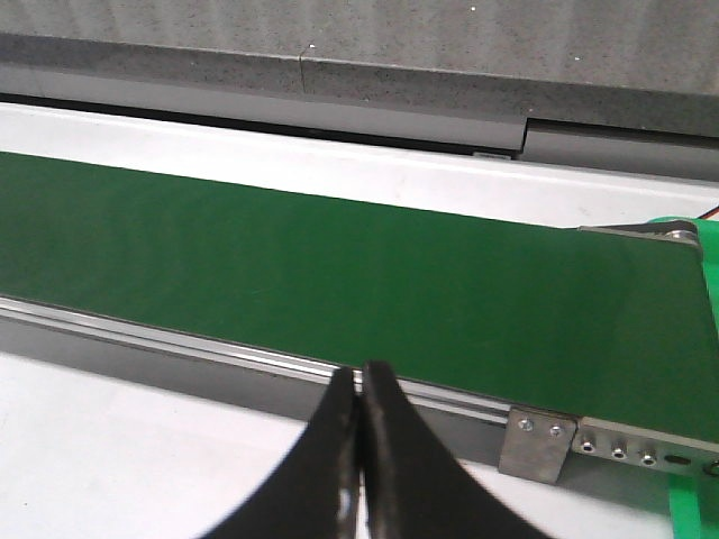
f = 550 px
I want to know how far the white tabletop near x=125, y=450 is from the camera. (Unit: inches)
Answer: 14 inches
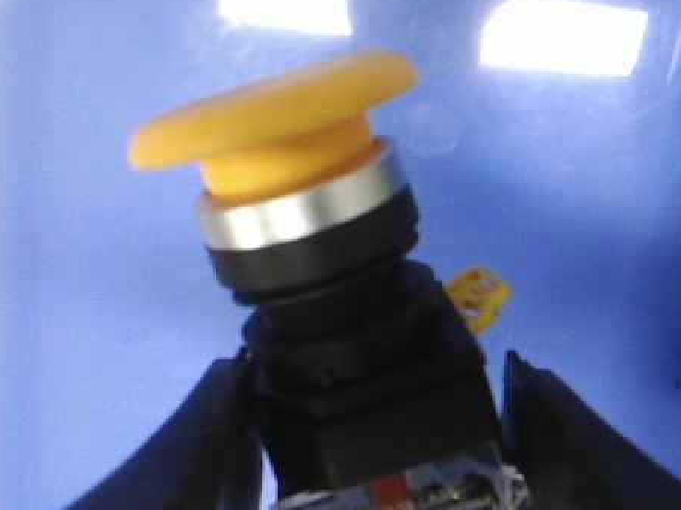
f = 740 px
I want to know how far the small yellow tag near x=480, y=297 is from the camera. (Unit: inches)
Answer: 5 inches
